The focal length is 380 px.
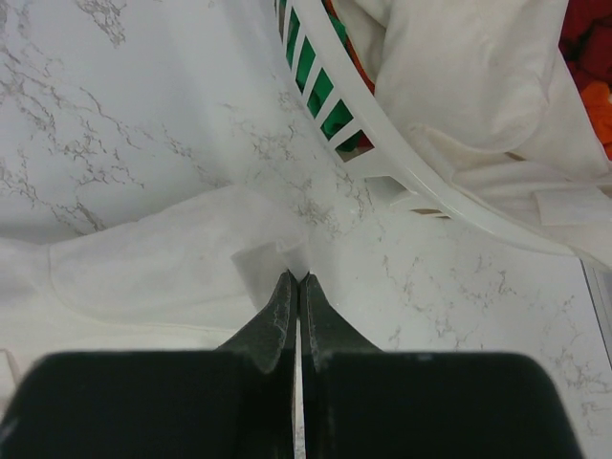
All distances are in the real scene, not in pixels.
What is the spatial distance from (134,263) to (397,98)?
0.241 m

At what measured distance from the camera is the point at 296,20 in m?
0.243

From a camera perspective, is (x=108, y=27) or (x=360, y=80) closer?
(x=360, y=80)

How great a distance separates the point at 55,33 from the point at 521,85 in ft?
1.204

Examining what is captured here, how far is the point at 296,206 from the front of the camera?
343mm

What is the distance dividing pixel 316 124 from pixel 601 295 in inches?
13.94

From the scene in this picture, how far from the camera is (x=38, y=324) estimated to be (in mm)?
307

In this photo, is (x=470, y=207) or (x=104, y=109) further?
(x=104, y=109)

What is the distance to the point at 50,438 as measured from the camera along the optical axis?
3.0 centimetres

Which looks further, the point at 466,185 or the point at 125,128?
the point at 125,128

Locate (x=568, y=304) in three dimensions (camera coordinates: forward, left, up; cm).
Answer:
(38.7, -27.6, -7.7)

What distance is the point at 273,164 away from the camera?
33.9 centimetres

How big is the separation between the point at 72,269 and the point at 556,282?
458 mm

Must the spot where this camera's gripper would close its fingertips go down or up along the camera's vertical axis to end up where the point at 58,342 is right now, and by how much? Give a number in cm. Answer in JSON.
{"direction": "down", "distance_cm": 7.5}

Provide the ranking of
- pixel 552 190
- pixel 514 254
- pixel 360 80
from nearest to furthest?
pixel 360 80
pixel 552 190
pixel 514 254

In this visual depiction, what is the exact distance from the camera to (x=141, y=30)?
32.0 cm

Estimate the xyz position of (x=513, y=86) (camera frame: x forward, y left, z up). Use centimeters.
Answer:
(25.1, -14.2, 9.8)

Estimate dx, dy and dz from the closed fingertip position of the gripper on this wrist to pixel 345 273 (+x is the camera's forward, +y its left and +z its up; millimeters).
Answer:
(202, -41, -20)

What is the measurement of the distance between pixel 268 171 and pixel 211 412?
1.038 ft

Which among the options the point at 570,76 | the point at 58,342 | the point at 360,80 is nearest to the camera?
the point at 360,80

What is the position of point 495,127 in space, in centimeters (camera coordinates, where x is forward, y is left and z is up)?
(25.2, -13.0, 7.0)

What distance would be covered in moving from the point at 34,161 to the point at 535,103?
38.8cm

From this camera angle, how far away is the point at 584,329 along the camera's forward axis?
1.280 feet

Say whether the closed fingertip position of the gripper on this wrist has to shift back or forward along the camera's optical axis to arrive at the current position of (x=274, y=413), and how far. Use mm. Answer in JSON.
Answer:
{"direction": "back", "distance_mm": 94}

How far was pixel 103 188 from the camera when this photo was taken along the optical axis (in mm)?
318

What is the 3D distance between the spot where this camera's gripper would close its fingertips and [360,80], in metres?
0.102

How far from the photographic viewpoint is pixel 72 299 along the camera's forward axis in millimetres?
299
